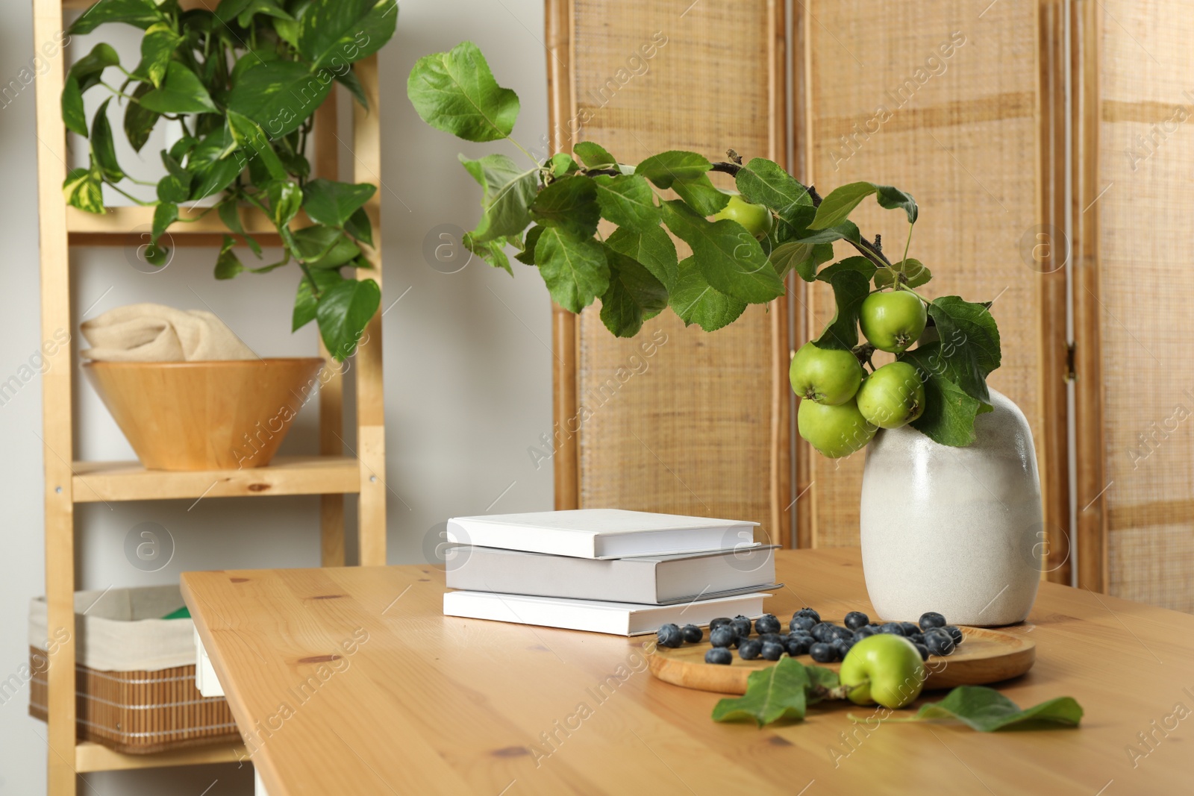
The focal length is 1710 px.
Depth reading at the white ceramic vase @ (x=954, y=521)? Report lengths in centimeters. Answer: 128
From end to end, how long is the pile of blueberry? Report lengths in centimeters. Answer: 20
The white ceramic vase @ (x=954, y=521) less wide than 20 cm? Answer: yes
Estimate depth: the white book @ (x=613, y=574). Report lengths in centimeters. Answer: 131
